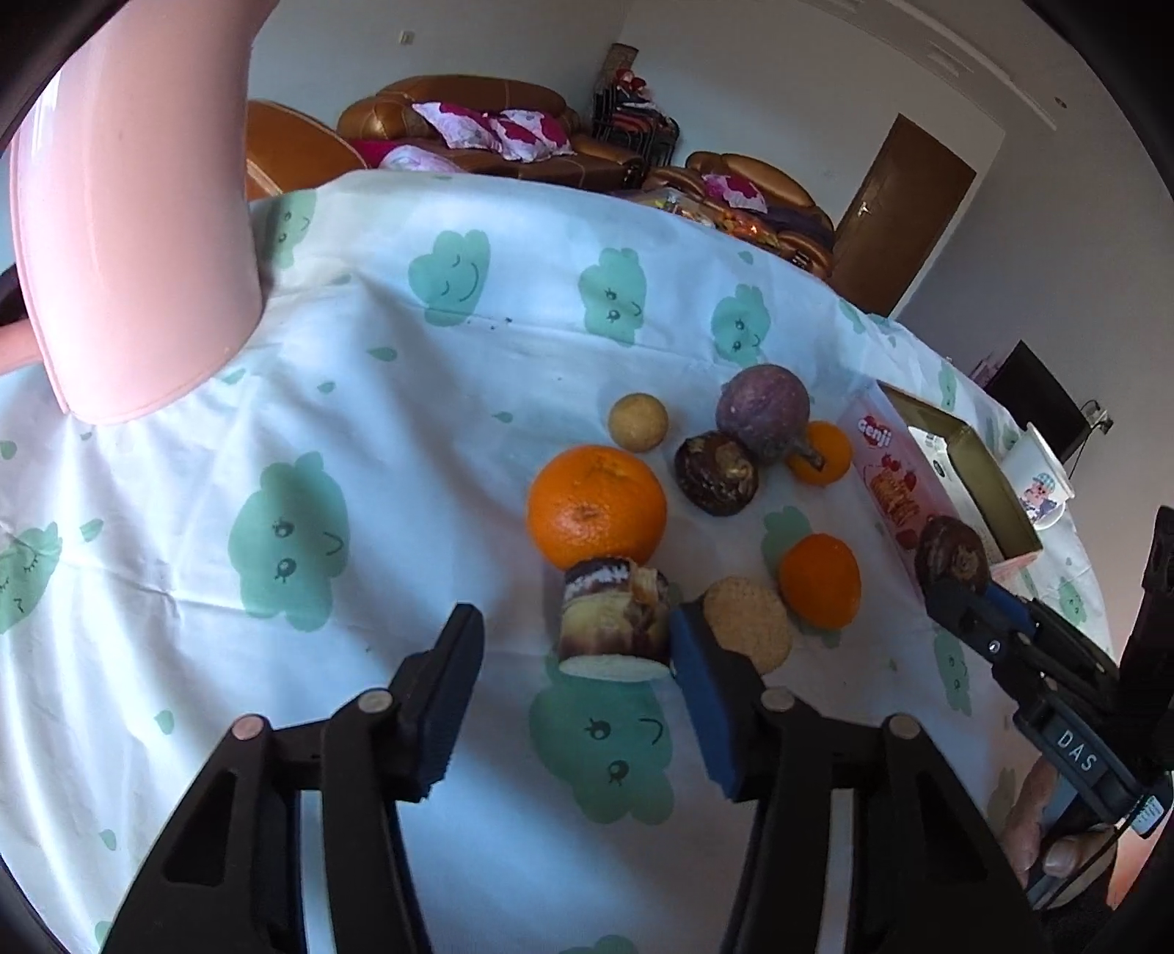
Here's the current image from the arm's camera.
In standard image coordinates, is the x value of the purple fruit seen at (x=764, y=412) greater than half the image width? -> yes
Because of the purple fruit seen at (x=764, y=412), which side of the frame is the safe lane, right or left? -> left
